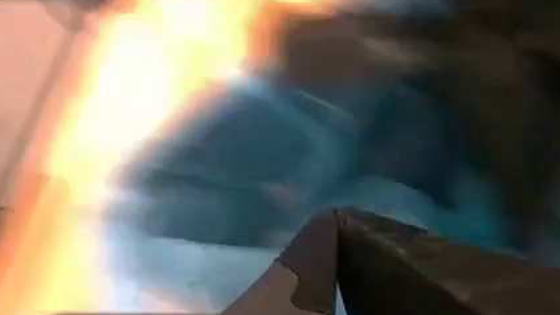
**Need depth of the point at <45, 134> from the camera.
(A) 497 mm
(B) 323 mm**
A

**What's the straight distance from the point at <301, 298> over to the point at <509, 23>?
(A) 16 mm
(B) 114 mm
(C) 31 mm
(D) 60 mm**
B

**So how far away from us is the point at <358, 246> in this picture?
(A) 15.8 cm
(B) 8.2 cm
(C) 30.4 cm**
B

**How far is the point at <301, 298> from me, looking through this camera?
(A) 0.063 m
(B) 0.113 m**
A

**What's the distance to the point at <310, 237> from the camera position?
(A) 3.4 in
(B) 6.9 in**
A

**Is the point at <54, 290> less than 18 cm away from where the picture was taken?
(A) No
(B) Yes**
A

